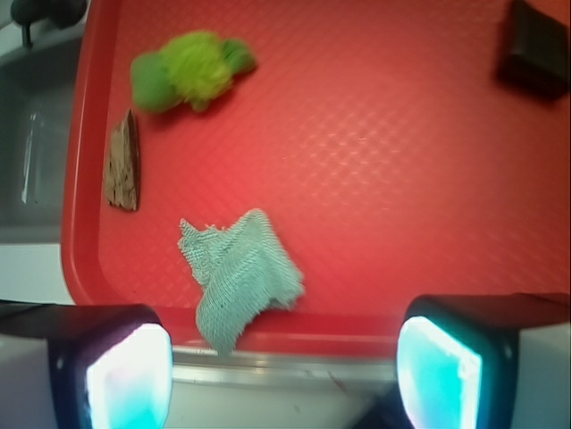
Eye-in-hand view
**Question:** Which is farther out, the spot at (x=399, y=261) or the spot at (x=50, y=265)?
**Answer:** spot at (x=50, y=265)

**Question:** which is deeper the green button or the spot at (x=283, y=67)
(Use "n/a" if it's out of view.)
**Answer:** n/a

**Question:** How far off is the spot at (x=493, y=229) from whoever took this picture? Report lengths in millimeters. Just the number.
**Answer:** 179

